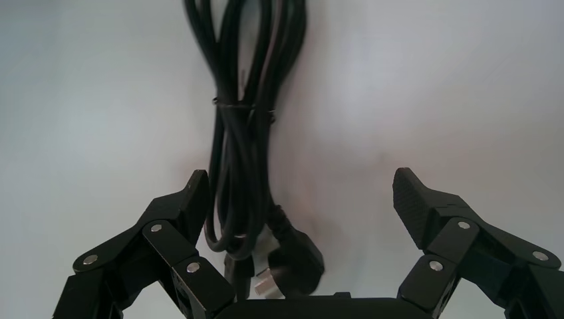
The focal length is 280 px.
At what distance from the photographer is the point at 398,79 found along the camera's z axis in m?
0.163

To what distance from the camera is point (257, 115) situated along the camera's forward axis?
0.156m

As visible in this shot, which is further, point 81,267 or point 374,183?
point 374,183

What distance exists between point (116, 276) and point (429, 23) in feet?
0.600

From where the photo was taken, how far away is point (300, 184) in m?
0.186

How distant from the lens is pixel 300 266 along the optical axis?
15.9cm

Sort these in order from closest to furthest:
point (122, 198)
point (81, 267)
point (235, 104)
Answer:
point (81, 267), point (235, 104), point (122, 198)

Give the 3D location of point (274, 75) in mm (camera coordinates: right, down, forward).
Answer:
(-2, -46, 157)

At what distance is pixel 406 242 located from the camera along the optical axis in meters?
0.189

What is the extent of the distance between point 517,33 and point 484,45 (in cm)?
1.5

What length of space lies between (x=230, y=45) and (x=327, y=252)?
148 millimetres

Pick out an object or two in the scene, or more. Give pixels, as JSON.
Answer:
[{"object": "power cord", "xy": [243, 167]}]

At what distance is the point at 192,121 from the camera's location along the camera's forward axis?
0.185 metres

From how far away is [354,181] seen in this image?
181 mm

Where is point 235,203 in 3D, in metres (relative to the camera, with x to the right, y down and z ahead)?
(-0.024, 0.024, 0.158)

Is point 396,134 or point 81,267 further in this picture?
point 396,134

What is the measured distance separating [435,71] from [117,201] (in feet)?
0.735

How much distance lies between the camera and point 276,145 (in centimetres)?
18.0
